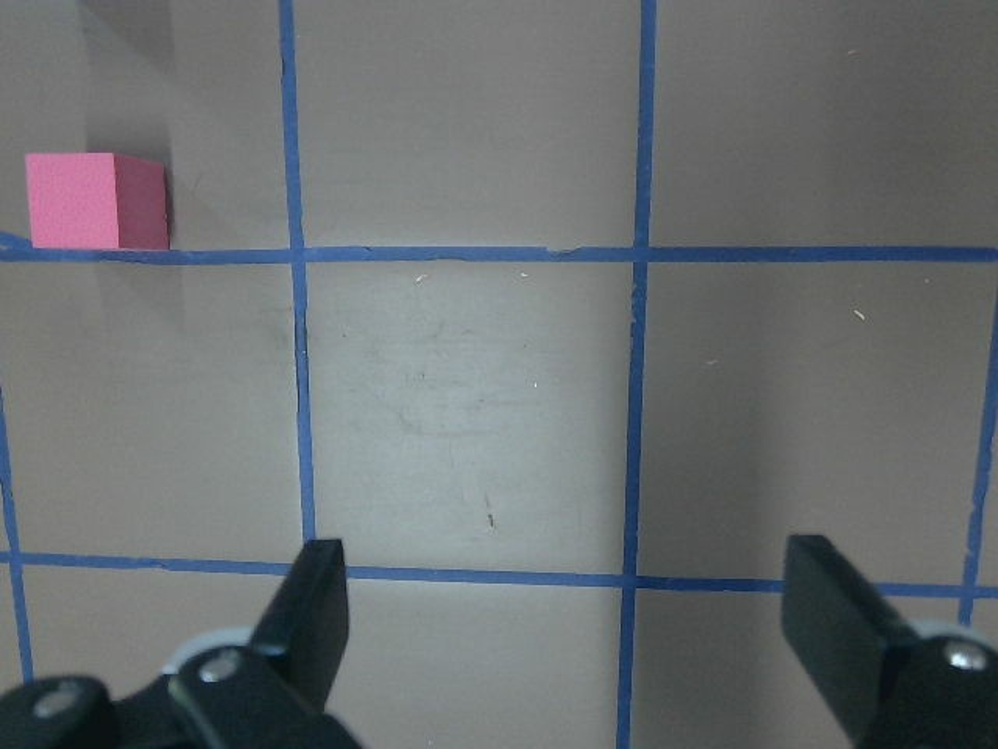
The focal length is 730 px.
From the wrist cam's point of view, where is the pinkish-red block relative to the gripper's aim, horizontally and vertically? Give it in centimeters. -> Left 28.6cm, up 8.2cm
